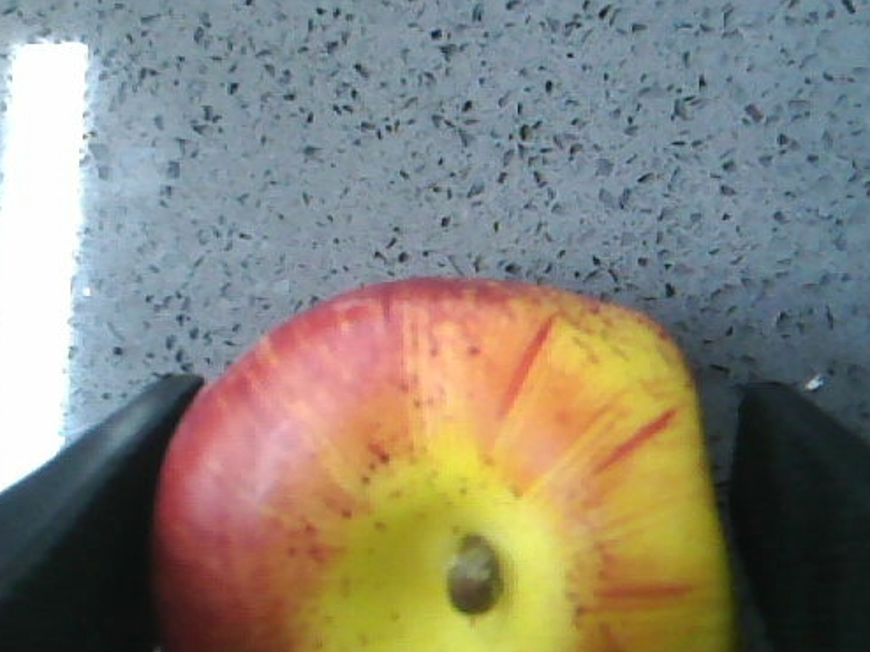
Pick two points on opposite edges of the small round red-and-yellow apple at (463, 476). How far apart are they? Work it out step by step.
Actual size ≈ 5.8 cm
Endpoints: (162, 476), (710, 476)
Size in the image = 710 − 162 = 548 px
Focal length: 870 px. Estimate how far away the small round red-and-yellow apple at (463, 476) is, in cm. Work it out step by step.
Depth = focal length × actual size / size in the image = 870 × 5.8 / 548 = 9.2 cm
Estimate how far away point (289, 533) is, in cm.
8.7
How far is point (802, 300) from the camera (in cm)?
15.0
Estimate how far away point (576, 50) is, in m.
0.156
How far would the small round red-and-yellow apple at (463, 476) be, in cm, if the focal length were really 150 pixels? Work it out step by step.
Depth = focal length × actual size / size in the image = 150 × 5.8 / 548 = 1.6 cm
